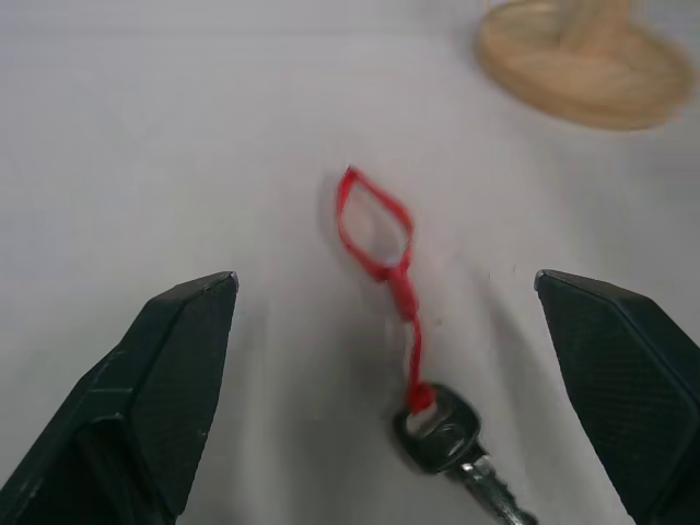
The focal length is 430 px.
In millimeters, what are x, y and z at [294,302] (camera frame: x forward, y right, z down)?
(138, -18, 12)

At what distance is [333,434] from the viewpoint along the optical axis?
0.114m

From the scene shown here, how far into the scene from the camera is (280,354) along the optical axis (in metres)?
0.127

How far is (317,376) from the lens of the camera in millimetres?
124

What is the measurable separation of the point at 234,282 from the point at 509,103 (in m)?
0.199

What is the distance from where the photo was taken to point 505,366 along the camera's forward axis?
13.0 centimetres

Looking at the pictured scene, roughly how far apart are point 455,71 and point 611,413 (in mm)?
230

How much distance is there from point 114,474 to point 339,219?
0.375ft

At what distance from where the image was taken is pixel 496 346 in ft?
0.442

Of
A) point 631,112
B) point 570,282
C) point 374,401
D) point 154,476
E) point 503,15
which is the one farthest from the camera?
point 503,15

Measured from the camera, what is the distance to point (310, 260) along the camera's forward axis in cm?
15.0

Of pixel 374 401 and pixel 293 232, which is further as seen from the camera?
pixel 293 232

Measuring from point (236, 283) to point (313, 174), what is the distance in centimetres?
8.6

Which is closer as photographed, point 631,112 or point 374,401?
point 374,401

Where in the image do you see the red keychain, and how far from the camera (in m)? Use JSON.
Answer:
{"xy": [398, 294], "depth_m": 0.143}

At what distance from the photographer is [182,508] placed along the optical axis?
0.069 metres

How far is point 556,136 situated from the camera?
21.9 centimetres

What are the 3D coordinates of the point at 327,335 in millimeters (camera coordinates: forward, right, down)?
(132, -7, 22)
